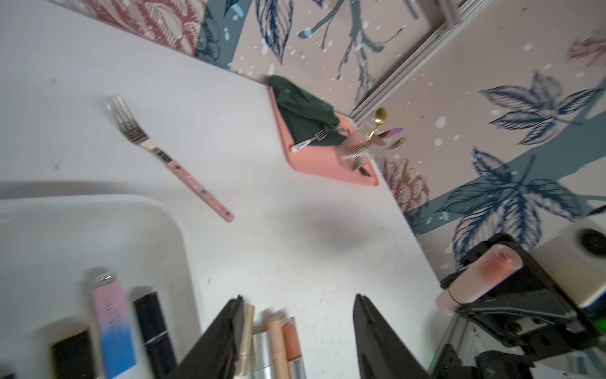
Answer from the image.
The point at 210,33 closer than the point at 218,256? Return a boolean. false
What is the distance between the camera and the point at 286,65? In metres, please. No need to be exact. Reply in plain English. Relative to the camera, the point at 286,65 sits at a depth of 0.62 metres.
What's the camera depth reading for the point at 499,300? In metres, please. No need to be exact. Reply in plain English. From where the picture was taken, the point at 499,300 is about 0.18 metres away.
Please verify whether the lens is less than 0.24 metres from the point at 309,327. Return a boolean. false
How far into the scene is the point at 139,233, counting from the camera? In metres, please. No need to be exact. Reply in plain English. The range from the camera to the point at 139,233 is 0.24 metres.
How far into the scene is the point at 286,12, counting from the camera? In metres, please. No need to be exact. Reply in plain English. The range from the camera to the point at 286,12 is 0.51 metres.
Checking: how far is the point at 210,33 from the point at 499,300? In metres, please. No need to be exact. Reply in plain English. A straight line from the point at 210,33 to the point at 499,300 would be 0.62 metres long.
